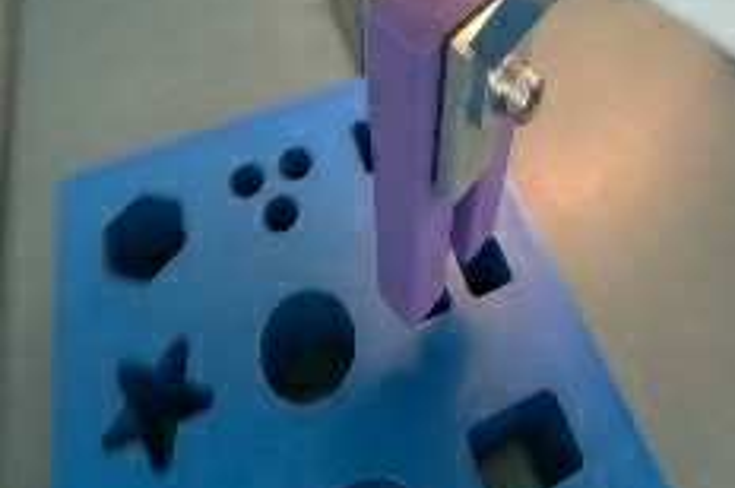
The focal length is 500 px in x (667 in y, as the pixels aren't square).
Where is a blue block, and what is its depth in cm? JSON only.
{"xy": [198, 473], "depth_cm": 19.6}
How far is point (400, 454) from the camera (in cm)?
20.1
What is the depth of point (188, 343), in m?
0.223
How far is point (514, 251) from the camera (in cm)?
24.6
